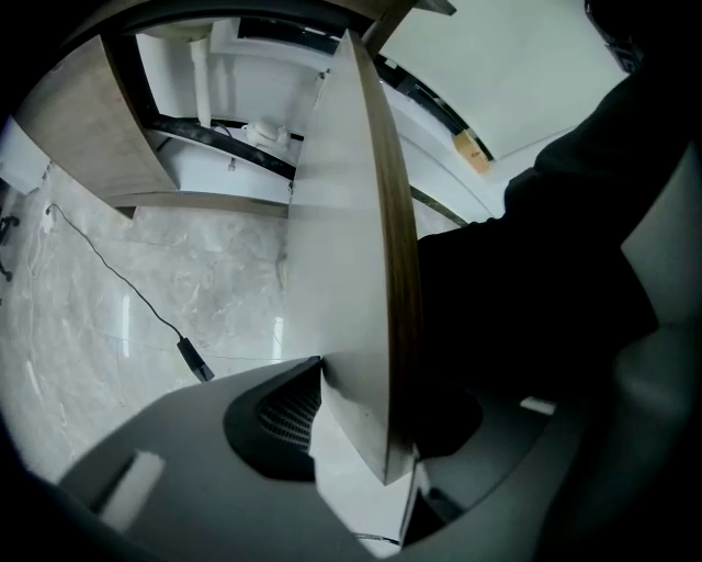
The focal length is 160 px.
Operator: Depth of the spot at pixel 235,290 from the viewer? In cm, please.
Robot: Approx. 54 cm.
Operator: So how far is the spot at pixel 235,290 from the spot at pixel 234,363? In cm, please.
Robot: Approx. 27 cm.
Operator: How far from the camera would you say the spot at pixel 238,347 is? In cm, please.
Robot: Approx. 51 cm.
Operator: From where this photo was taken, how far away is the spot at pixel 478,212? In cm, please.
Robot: Approx. 101 cm.
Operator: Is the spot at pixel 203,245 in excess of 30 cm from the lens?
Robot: Yep.
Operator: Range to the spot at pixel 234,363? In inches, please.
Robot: Approx. 20 in.
